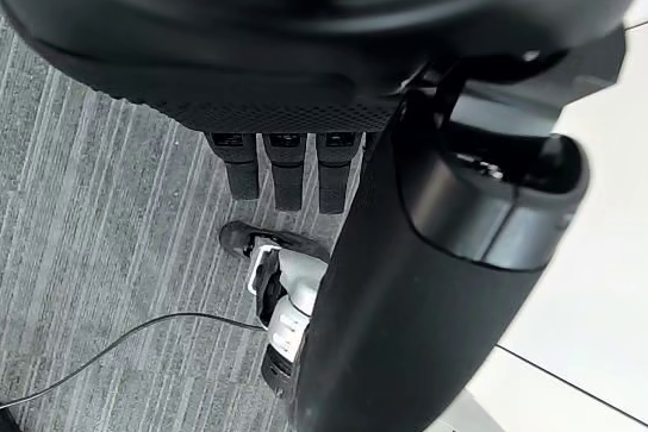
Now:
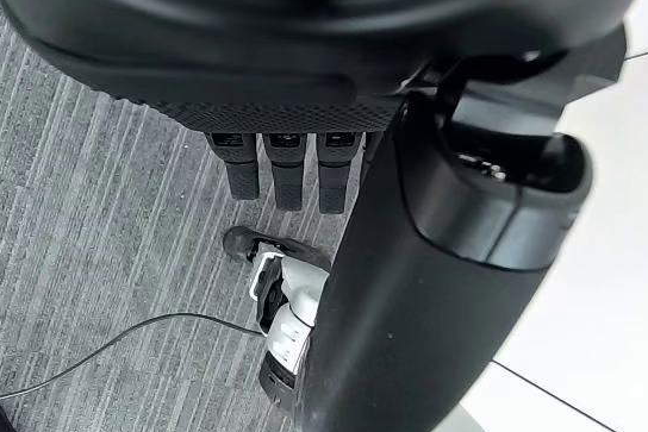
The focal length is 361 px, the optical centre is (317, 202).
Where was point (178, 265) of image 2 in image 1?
[175, 264]
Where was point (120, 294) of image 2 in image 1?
[119, 295]
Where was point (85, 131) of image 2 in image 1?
[73, 132]
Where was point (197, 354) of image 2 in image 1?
[199, 351]
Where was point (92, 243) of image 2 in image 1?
[87, 245]
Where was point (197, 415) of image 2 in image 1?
[202, 412]
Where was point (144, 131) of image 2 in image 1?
[134, 129]
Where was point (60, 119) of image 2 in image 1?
[48, 121]
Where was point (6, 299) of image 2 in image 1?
[5, 304]
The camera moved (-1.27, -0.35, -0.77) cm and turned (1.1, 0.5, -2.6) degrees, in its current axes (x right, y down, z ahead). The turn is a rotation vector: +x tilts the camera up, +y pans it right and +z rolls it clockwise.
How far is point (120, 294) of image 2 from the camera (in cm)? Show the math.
Match in image 1: (119, 295)
Lens distortion: small
Without the rotation = (119, 295) rotated by (-1.1, -0.5, 2.6) degrees = (110, 294)
Parallax in x = 110 - 120 = -10 px
Pixels from centre = 110 - 317 = -207 px
Depth = (focal length * move right - pixels from centre * move ahead) / parallax = (361 * (-1.27) - (-207) * (-0.77)) / (-10) = (-458.47 - 159.39) / (-10) = -617.86 / (-10) = 61.8 cm
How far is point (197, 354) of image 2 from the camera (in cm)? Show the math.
Match in image 1: (199, 351)
Lens distortion: small
Without the rotation = (199, 351) rotated by (-1.1, -0.5, 2.6) degrees = (188, 354)
Parallax in x = 188 - 197 = -9 px, too small to triangulate
Depth: about 65.2 cm
